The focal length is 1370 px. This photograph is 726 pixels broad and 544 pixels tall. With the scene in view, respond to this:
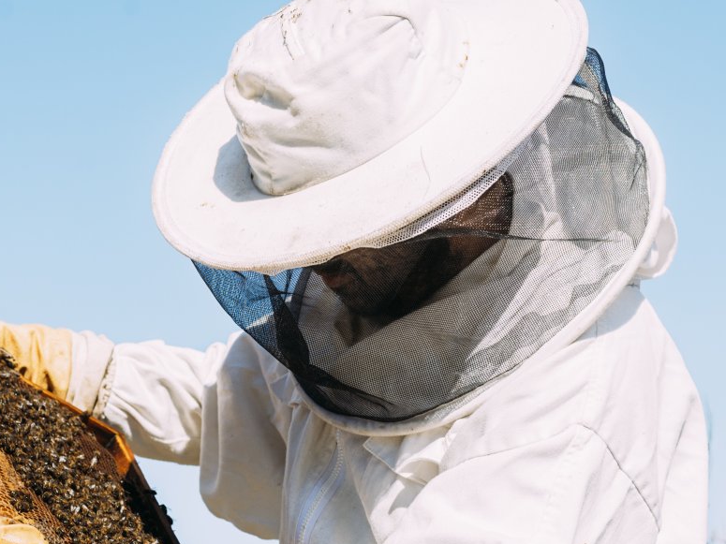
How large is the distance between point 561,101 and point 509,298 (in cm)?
43

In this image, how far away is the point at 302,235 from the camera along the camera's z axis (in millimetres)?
2456

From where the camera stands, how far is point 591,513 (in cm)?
241

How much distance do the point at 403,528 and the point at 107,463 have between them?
1.09 m

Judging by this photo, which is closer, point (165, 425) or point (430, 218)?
point (430, 218)

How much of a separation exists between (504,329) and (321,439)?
558mm

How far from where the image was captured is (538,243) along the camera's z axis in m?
2.61

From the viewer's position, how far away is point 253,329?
289 cm

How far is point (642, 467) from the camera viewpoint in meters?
2.53

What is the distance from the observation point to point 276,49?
2597mm

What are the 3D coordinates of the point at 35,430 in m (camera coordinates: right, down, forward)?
(-0.75, 0.36, 3.12)

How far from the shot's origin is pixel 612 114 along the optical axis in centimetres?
280

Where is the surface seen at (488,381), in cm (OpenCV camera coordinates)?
(23, 20, 254)

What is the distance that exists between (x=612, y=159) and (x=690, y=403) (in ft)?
1.73

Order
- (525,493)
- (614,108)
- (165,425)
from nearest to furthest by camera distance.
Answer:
(525,493), (614,108), (165,425)

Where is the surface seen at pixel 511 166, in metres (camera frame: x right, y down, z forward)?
(0.27, -0.20, 2.55)

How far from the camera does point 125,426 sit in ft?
11.3

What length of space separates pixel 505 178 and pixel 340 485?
2.37 ft

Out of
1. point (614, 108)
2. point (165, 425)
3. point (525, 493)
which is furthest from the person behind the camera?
point (165, 425)

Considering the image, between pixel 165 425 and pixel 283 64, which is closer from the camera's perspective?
pixel 283 64

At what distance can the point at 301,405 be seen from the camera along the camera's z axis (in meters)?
3.01

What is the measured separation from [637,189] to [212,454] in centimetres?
124
